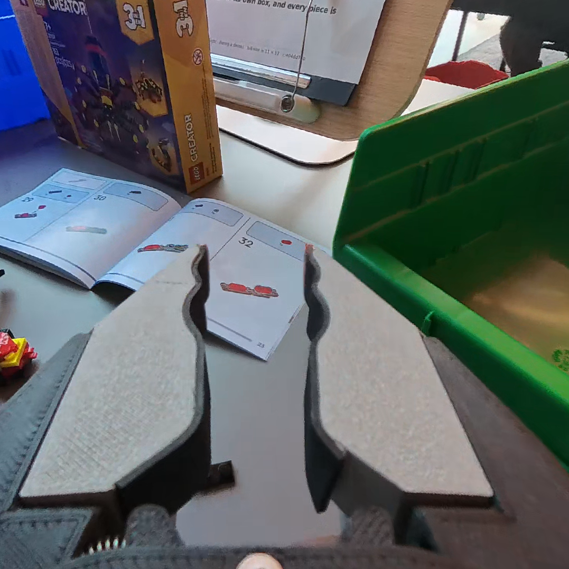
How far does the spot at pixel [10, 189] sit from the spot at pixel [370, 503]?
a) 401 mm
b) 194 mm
a
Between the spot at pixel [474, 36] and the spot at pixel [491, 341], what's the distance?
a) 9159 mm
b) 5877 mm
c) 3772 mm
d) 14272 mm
c
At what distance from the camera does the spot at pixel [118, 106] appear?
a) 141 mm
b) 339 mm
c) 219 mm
b
